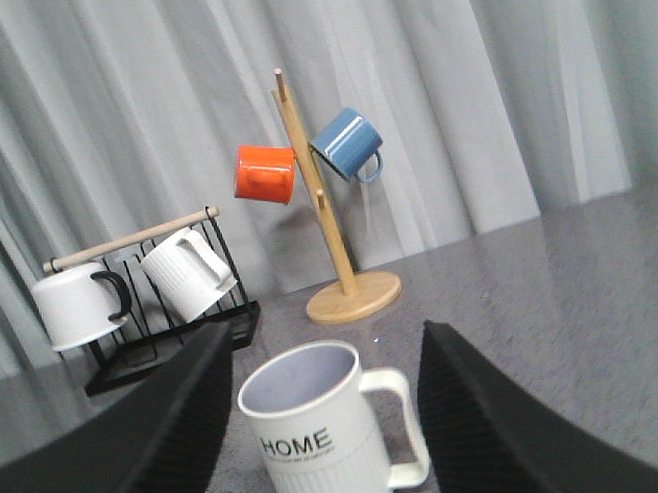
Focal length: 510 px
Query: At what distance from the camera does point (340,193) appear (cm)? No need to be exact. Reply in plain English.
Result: Measured from the camera, point (340,193) is 79 cm away.
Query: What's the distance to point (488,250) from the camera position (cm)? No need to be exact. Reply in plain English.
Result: The scene depth at point (488,250) is 71 cm.
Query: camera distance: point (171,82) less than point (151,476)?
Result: no
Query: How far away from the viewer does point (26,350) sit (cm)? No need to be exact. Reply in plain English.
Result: The distance from the camera to point (26,350) is 86 cm.
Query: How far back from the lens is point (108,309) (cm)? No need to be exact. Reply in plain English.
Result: Point (108,309) lies at roughly 69 cm from the camera.
